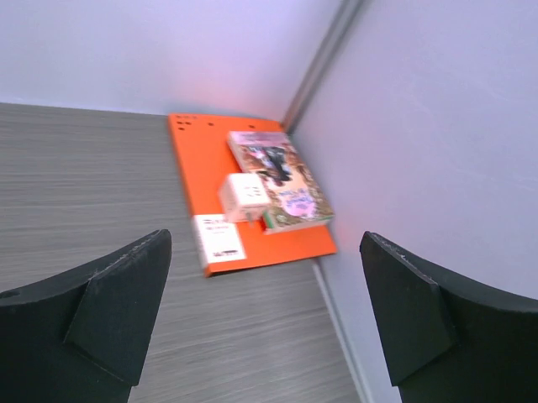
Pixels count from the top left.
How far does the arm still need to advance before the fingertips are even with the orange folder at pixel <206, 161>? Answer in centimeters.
33.0
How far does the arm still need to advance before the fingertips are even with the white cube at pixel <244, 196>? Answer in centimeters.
23.0
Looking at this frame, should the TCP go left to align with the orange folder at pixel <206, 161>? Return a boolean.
True
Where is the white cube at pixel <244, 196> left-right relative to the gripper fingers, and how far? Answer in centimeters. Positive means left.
3.6
